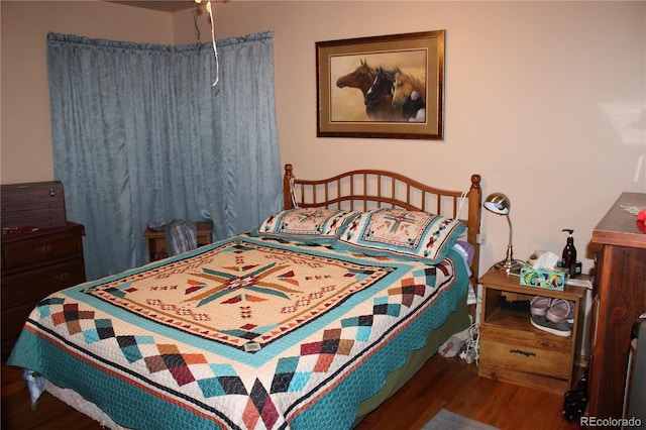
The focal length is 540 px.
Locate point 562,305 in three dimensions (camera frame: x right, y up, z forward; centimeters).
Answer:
(133, -50, 301)

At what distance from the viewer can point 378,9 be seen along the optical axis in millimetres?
3631

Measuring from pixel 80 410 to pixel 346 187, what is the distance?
2.26 metres

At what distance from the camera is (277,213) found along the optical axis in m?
4.18

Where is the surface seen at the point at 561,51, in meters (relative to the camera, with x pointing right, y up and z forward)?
(1.34, 0.92, 3.05)

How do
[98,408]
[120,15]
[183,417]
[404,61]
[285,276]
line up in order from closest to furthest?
[183,417] → [98,408] → [285,276] → [404,61] → [120,15]

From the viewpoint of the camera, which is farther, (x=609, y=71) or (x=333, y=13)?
(x=333, y=13)

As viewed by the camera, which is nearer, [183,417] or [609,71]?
[183,417]

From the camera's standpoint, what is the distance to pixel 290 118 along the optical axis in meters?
4.21

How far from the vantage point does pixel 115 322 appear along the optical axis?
93.3 inches

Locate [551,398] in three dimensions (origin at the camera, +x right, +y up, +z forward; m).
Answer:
(1.22, -0.98, 2.90)

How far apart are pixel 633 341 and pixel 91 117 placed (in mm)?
3849

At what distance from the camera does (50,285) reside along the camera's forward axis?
12.1ft

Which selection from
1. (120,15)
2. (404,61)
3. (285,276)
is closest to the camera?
(285,276)

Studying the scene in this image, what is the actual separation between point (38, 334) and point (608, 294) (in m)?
2.46

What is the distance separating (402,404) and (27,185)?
9.49 feet

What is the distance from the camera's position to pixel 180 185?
15.7ft

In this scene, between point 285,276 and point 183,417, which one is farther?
point 285,276

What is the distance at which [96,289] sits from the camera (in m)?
2.78

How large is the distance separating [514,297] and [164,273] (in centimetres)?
210

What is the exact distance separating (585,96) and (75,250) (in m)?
3.43

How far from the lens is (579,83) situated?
303 centimetres

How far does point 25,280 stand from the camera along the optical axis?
139 inches
